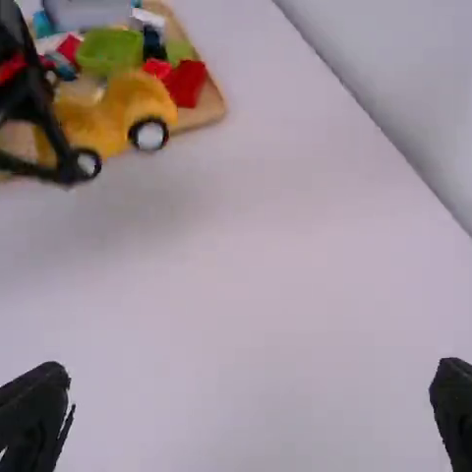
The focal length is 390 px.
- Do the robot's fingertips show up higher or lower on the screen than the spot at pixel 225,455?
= Higher.
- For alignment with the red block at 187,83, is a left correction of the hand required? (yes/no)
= Yes.
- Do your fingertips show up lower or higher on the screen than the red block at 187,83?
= Lower.
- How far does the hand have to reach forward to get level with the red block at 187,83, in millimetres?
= 430
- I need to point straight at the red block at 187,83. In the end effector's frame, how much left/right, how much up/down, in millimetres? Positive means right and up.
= (-78, 41)
